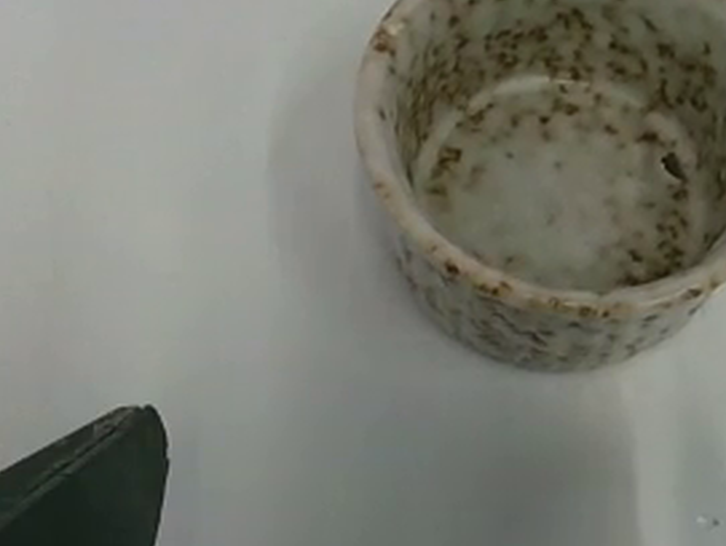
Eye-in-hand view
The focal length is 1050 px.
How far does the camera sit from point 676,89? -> The camera is separated from point 676,89 by 19.1 centimeters.
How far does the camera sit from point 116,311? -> The camera is separated from point 116,311 by 19.8 centimeters.
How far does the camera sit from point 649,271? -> The camera is separated from point 649,271 by 18.8 centimeters.
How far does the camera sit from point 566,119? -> The camera is separated from point 566,119 by 20.2 centimeters.
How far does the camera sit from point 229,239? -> The camera is separated from point 229,239 by 20.3 centimeters.
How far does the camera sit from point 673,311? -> The camera is separated from point 673,311 by 16.3 centimeters.
